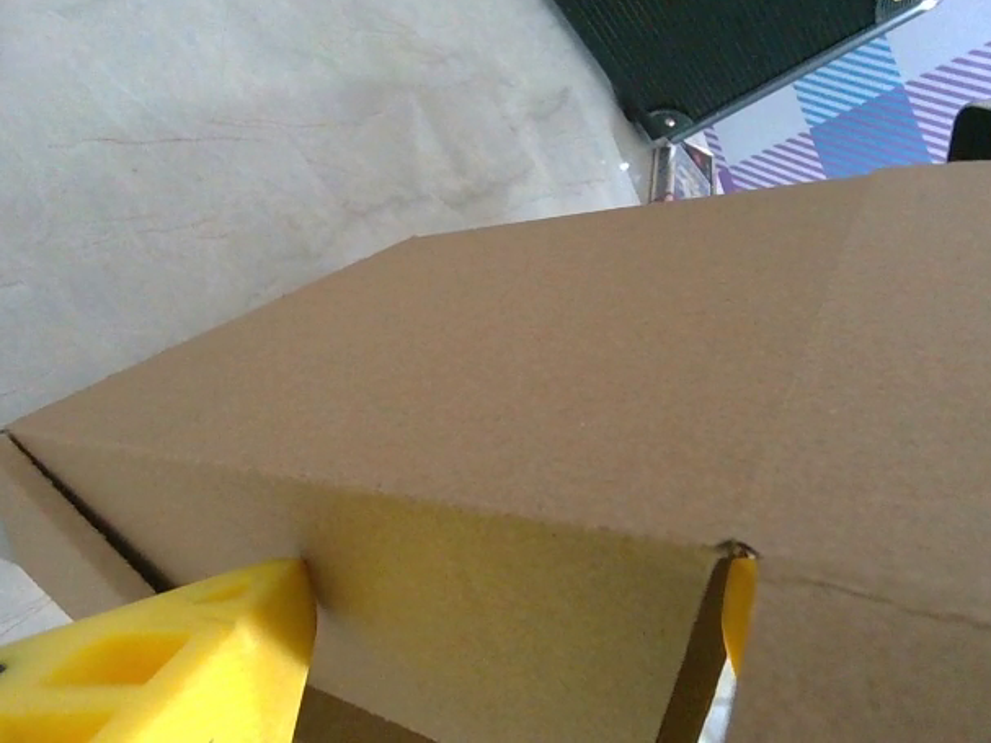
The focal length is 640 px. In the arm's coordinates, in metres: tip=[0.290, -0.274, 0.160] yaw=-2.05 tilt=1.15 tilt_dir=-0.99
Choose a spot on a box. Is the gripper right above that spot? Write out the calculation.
Box: at (510, 431)
Going straight down, the gripper lands at: (146, 635)
Gap right in the image ≈ -0.015 m, ignoring height (the point only appears right of the landing spot because of the viewpoint)
Gap up in the image ≈ 0.018 m
Image right, in the arm's axes = (cos(yaw), sin(yaw)) = (cos(-2.05), sin(-2.05)) = (-0.461, -0.887)
Image up, in the arm's axes = (-sin(yaw), cos(yaw)) = (0.887, -0.461)
Move = gap right × image right + gap up × image up = -0.015 × (-0.461, -0.887) + 0.018 × (0.887, -0.461) = (0.023, 0.005) m
New position = tip + move = (0.290, -0.274) + (0.023, 0.005) = (0.313, -0.269) m
Length of the move = √(0.023² + 0.005²) = 0.024 m
Lined up (within 0.02 m)? 0.024 ≥ 0.02, so no
